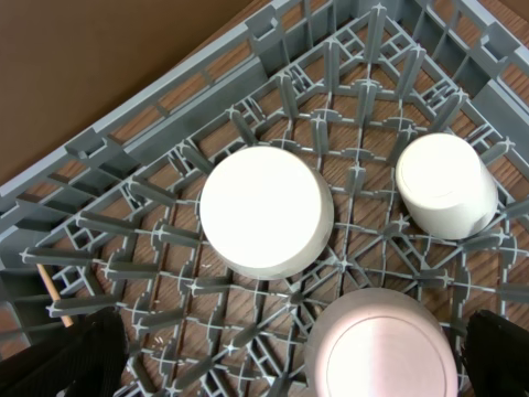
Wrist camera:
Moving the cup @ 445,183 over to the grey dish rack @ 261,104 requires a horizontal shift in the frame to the left.
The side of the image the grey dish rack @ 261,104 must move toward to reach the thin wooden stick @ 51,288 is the left.
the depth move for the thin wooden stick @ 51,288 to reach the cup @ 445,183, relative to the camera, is closer
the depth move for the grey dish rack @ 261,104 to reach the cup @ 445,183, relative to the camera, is closer
